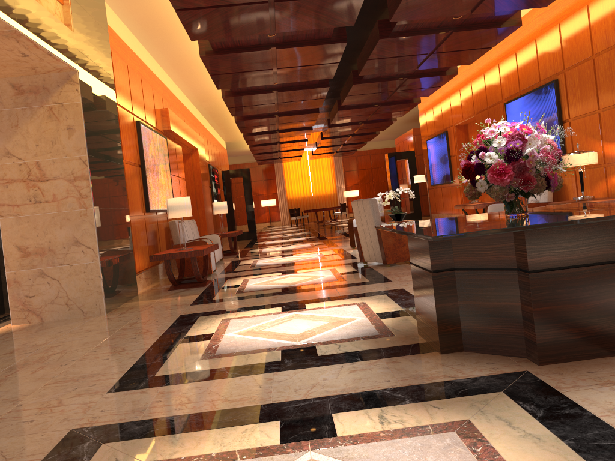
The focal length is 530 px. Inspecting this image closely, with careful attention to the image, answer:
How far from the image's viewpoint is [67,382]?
3.43 metres

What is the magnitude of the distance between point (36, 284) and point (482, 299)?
4.93 metres

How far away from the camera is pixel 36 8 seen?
499 centimetres

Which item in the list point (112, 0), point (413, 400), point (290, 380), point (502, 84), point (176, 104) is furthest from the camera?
point (176, 104)

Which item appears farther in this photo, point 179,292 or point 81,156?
point 179,292

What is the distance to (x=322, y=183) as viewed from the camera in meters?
30.3

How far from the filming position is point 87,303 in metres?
5.94

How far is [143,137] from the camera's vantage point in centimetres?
856

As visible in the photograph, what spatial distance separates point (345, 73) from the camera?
528 inches

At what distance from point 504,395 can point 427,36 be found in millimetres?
6580

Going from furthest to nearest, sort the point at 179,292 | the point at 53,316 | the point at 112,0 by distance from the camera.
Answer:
the point at 112,0
the point at 179,292
the point at 53,316

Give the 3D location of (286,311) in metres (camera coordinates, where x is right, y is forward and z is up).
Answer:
(-0.19, 4.95, -0.95)

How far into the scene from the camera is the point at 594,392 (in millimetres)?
2352

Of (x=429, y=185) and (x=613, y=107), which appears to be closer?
(x=613, y=107)

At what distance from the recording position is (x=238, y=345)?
3.89m

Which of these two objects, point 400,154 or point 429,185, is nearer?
point 429,185

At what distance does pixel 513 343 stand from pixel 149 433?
1.95 m

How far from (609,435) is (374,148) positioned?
95.6 feet

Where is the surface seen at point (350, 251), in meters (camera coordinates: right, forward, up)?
(0.81, 10.08, -0.81)

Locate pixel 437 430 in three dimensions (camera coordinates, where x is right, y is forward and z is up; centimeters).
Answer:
(53, 215, -89)

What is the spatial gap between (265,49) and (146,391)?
581 centimetres

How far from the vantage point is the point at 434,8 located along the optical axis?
6.79m

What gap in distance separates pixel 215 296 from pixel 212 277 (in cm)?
199
